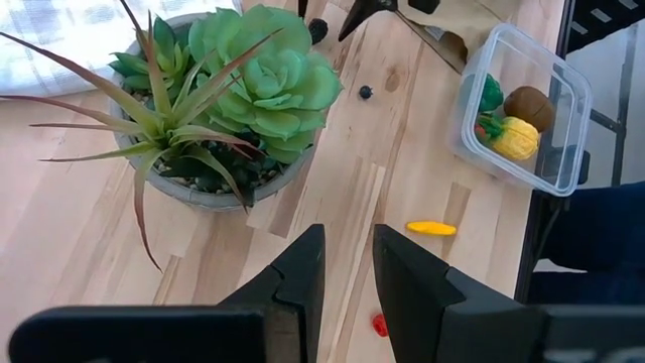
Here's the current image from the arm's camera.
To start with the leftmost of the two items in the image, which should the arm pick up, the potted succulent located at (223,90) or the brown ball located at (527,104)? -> the potted succulent
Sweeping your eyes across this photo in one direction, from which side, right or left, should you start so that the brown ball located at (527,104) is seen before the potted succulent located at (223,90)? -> right
